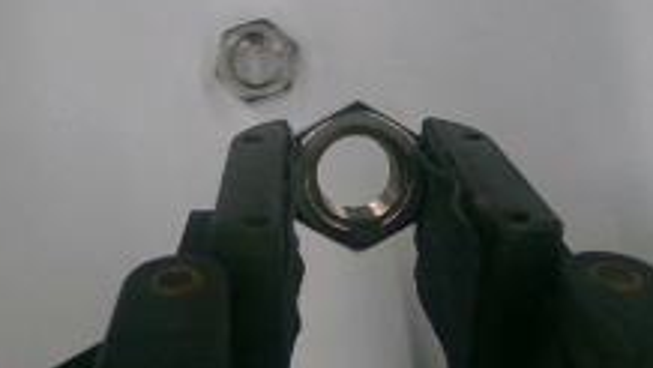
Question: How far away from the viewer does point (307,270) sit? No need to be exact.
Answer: 18 cm

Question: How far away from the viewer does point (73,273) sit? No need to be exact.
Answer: 18 cm

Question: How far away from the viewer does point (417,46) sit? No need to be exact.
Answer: 18 cm

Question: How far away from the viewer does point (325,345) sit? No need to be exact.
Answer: 18 cm

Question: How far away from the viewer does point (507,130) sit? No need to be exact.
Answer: 19 cm

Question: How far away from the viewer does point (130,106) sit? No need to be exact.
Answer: 18 cm

